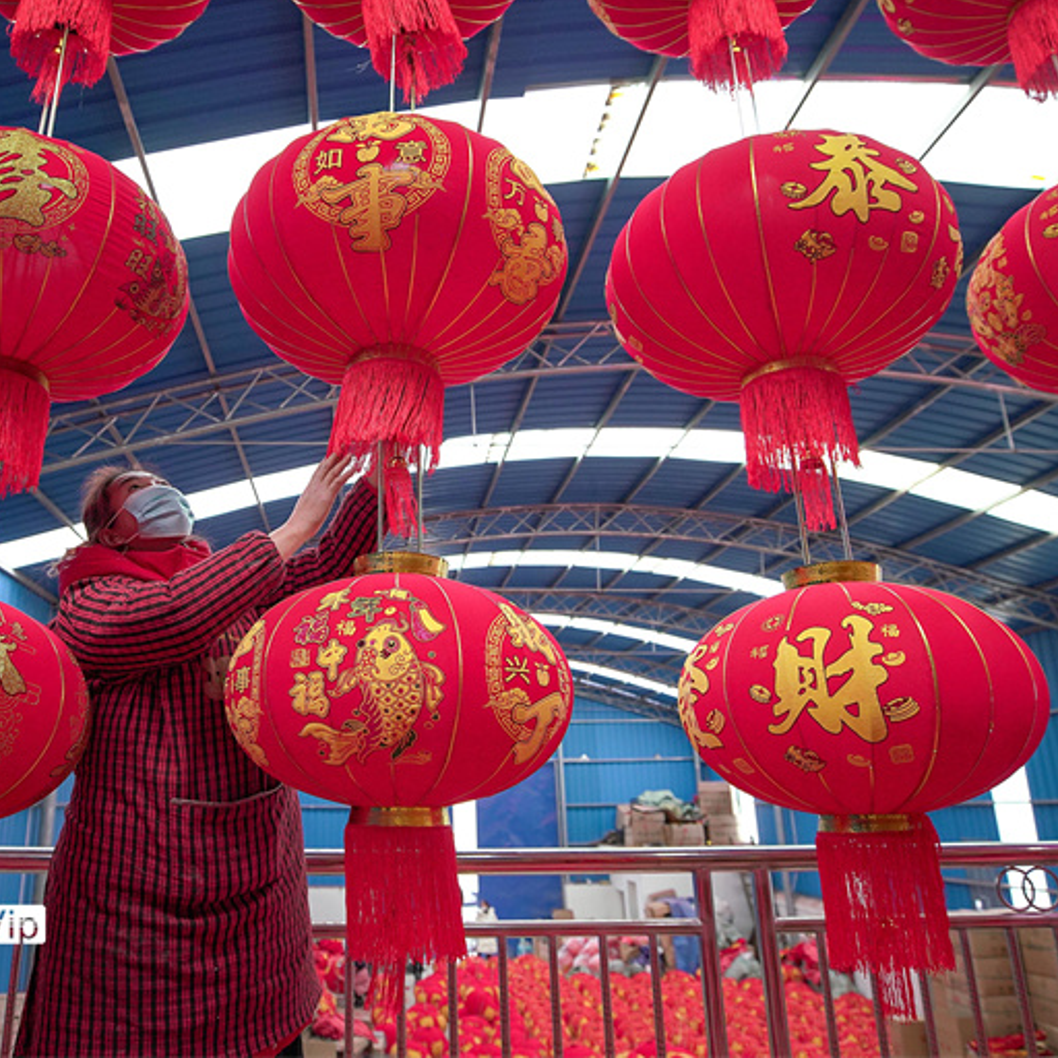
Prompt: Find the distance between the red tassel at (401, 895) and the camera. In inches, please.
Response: 65 in

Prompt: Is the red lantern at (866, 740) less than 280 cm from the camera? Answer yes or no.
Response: yes

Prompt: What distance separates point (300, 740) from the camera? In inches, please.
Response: 61 in

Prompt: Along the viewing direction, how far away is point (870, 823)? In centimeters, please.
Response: 176 cm

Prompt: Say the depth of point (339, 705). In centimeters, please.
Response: 152 cm

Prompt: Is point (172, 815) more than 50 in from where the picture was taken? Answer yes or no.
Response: yes

